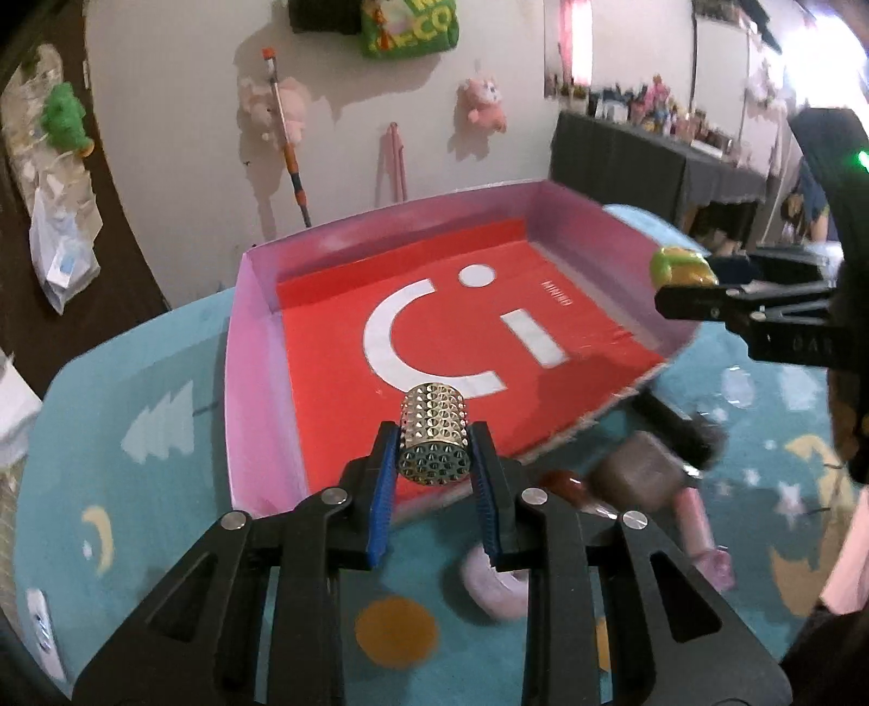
If the picture stays fixed, which way must the frame move to put the brown case at <640, 473> in the centre, left or right? Return JSON. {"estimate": "right"}
If the photo were cut vertically halfway between the orange disc and the red ball, would the red ball be on the right or left piece? Return JSON. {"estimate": "right"}
If you walked around to the far side and faced the camera, would the gold studded cylinder at <434, 435> be on your left or right relative to the red ball? Return JSON. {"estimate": "right"}
Suppose the image is mirrored top-to-bottom; is the gold studded cylinder at <434, 435> then positioned lower in it than the orange disc? Return JSON. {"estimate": "yes"}
